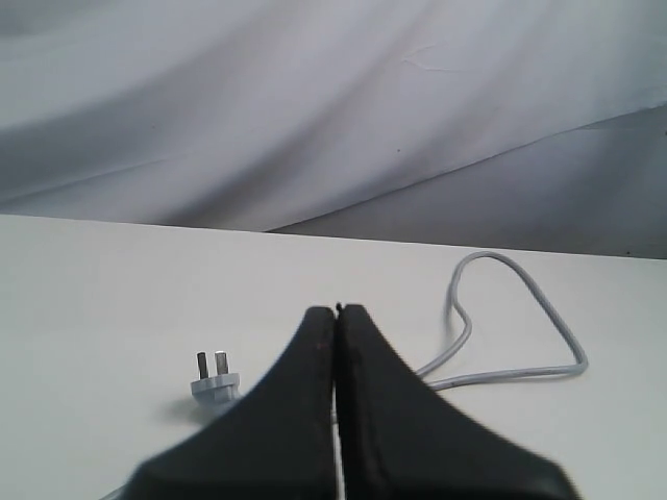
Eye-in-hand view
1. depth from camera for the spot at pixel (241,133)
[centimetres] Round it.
89 centimetres
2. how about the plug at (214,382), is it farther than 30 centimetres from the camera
yes
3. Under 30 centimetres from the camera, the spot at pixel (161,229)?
no
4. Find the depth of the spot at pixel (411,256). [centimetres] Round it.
69 centimetres
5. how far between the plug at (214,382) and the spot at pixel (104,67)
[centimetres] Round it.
64 centimetres
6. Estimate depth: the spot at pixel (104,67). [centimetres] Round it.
83 centimetres
